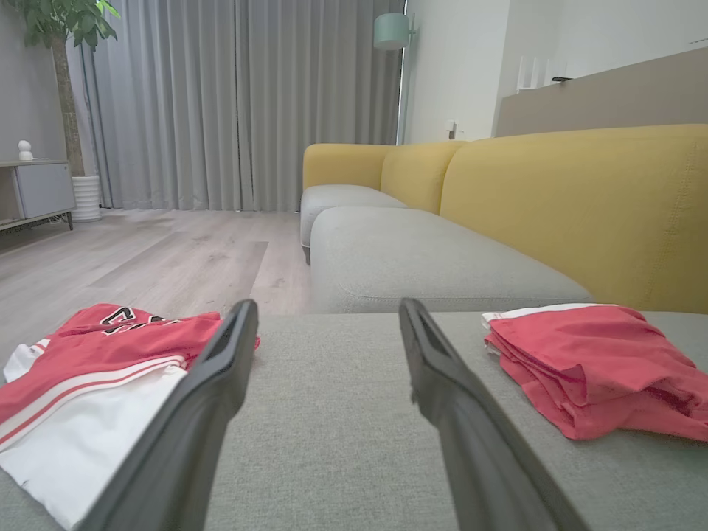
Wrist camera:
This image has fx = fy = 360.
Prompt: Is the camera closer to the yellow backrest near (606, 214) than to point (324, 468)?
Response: No

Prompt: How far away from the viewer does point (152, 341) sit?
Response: 31.4 centimeters, roughly.

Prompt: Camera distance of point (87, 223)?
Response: The depth is 271.6 centimeters.

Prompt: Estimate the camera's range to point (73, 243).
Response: 211.0 centimeters or so.

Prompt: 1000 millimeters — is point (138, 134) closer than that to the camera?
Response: No

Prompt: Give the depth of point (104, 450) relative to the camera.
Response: Its depth is about 22.6 centimeters.

